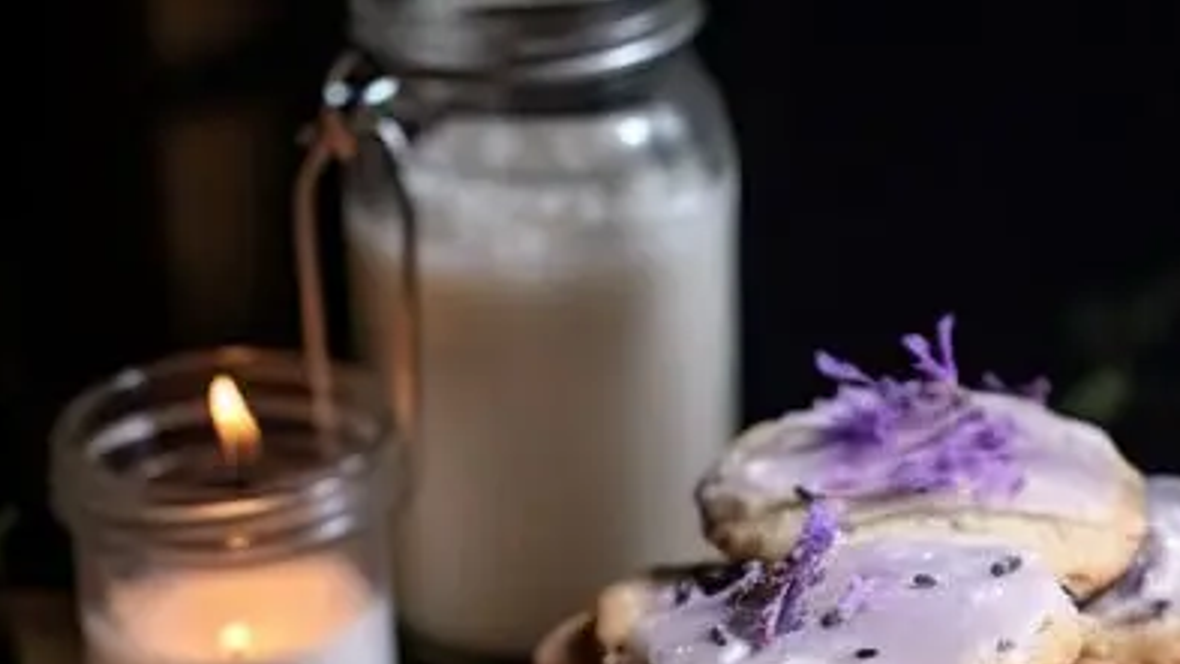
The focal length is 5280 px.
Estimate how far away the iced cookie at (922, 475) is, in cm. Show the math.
Opposite edges: (701, 483), (1146, 530)
Actual span ≈ 7.1 cm
Span in the image = √((1146 - 701)² + (530 - 483)²) = 447 px
Distance from the camera = focal length × actual span / span in the image = 5280 × 7.1 / 447 = 83.9 cm
